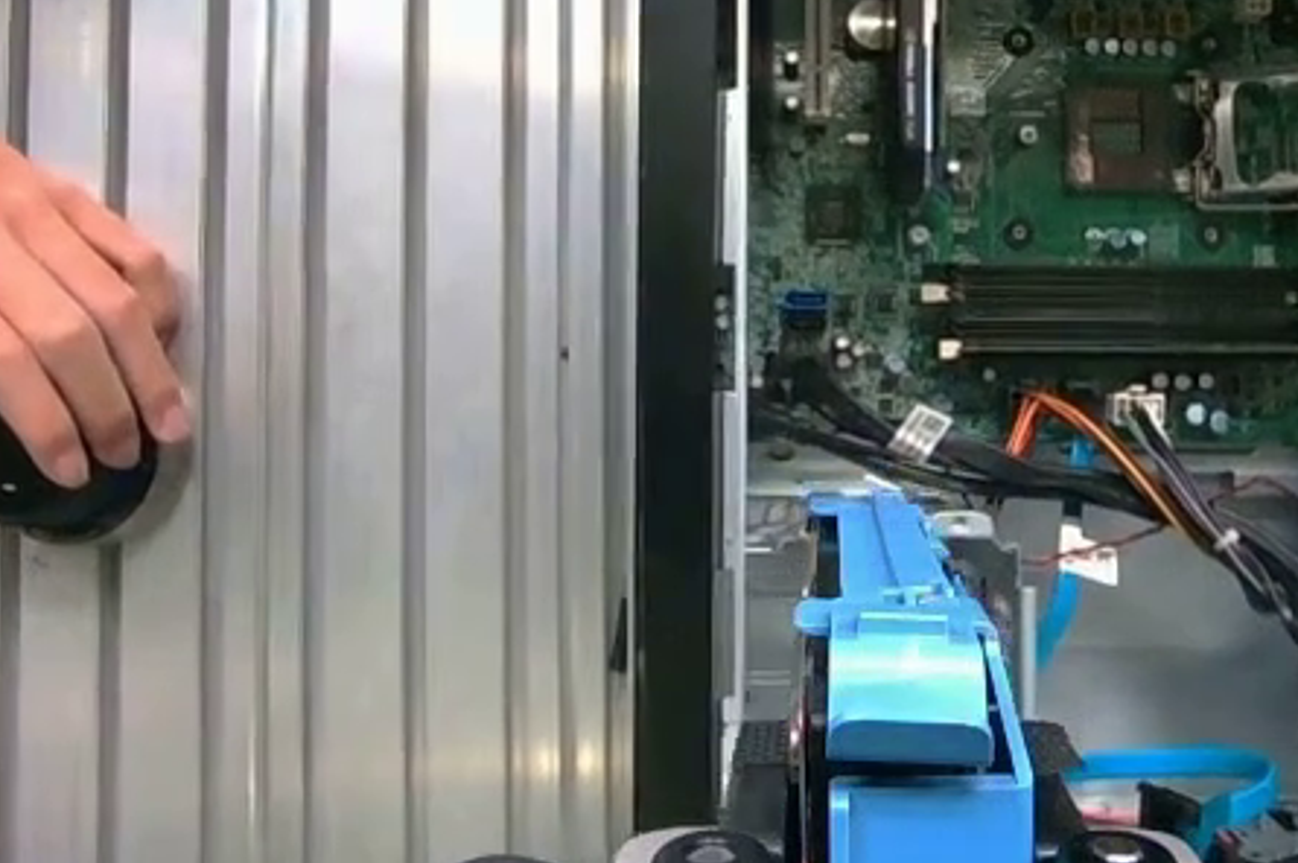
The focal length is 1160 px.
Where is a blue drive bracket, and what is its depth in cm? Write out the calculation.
Location: (926, 747)
Edge pixels: (826, 765), (1024, 746)
Size in the image = sqrt((1024 - 826)**2 + (765 - 746)**2) = 199 px
Actual size ~ 2.2 cm
Distance from the camera = focal length * actual size / size in the image = 1160 * 2.2 / 199 = 12.8 cm
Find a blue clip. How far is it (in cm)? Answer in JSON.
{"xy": [905, 669], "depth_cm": 12.9}
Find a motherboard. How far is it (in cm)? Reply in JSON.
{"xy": [1069, 115], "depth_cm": 44.4}
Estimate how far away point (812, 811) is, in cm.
12.6
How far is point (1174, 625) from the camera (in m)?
0.448
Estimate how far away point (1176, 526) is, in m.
0.388
